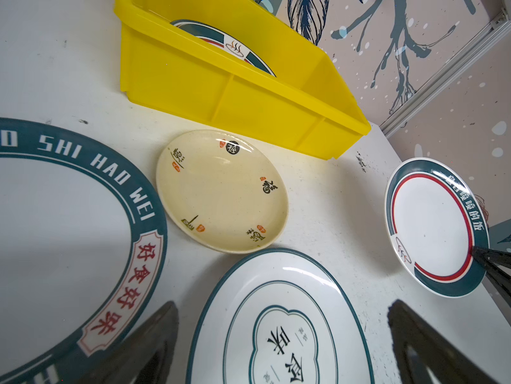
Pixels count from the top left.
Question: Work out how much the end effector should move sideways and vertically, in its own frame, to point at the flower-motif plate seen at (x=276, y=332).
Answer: left 0.4 cm, then down 11.1 cm

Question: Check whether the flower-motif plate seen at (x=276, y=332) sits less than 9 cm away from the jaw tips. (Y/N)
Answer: N

